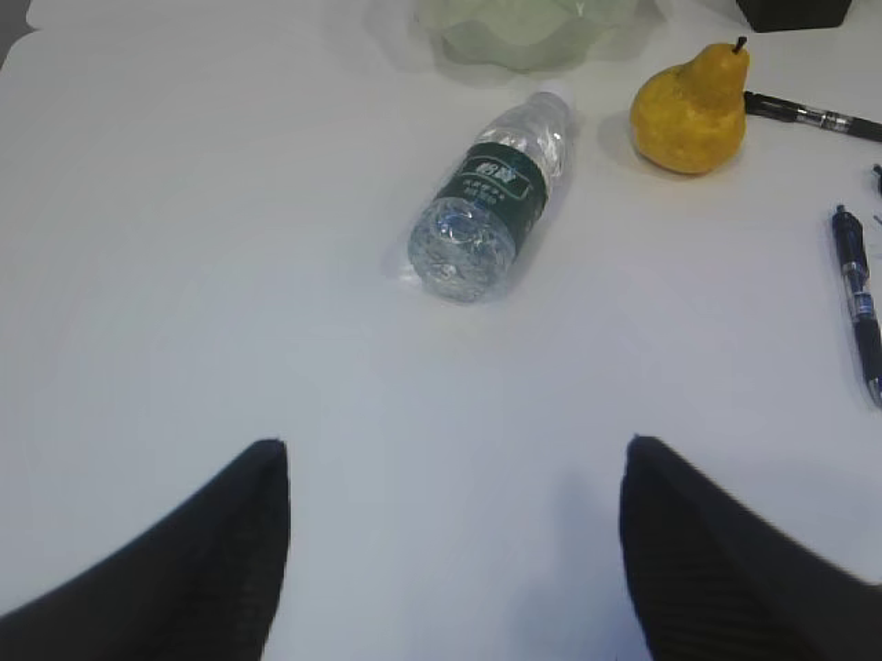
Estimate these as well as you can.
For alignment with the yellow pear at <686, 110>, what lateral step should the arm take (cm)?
15.1 cm to the right.

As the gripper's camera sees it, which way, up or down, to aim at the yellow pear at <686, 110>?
Up.

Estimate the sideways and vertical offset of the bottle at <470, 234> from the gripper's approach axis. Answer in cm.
1.2 cm to the right; 2.6 cm down.

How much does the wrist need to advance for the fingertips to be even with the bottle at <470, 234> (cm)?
~27.1 cm.

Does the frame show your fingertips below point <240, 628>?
No.

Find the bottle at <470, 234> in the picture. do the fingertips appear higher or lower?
Lower.

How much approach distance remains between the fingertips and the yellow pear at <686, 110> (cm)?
~35.0 cm.

